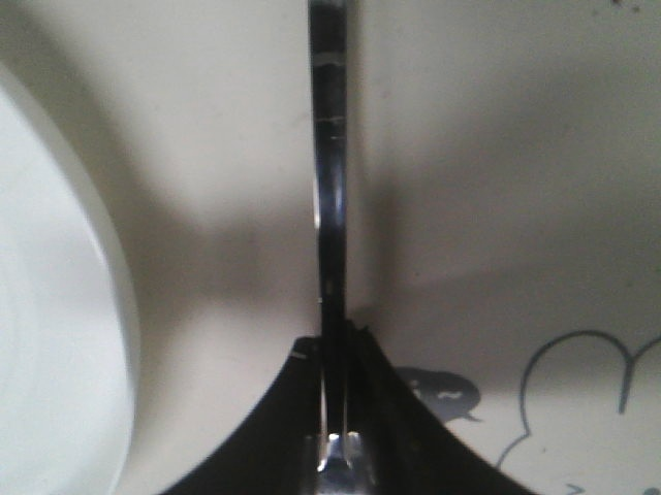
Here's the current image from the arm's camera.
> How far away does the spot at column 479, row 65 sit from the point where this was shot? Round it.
about 4 inches
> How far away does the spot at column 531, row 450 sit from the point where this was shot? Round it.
about 5 inches
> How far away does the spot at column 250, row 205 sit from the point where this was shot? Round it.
about 5 inches
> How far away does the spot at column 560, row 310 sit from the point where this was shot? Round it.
about 5 inches
